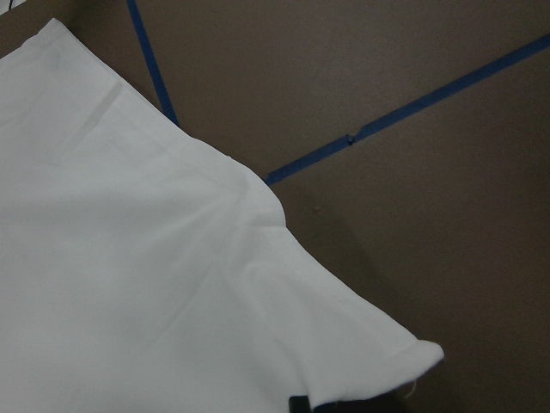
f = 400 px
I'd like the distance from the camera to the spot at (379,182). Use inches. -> approx. 11.2 in
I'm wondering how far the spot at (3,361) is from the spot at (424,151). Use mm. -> approx. 358 mm
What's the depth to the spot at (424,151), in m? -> approx. 0.286 m
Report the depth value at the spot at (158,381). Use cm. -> approx. 26.8 cm
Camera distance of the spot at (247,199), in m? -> approx. 0.297 m
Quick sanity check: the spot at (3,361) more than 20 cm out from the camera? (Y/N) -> Y
